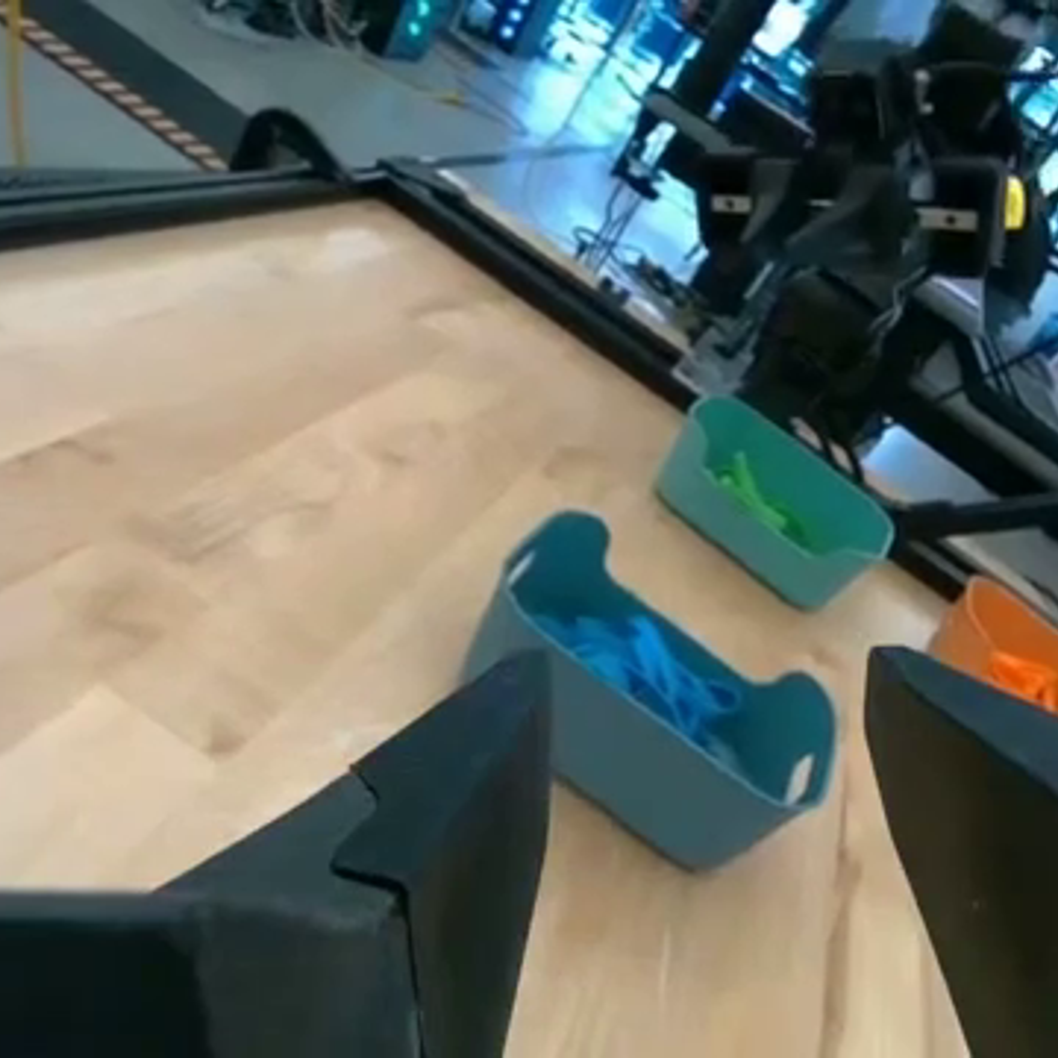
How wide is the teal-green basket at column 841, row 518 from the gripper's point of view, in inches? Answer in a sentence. The span of the teal-green basket at column 841, row 518 from edge to edge is 5.5 inches.
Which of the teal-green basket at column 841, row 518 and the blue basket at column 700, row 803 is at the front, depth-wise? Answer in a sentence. Comparing the teal-green basket at column 841, row 518 and the blue basket at column 700, row 803, the smaller distance from the camera belongs to the blue basket.
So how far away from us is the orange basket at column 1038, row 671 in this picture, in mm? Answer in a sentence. In this image, the depth of the orange basket at column 1038, row 671 is roughly 676 millimeters.
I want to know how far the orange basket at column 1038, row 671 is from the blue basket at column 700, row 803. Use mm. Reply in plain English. Straight-line distance, the orange basket at column 1038, row 671 to the blue basket at column 700, row 803: 413 millimeters.
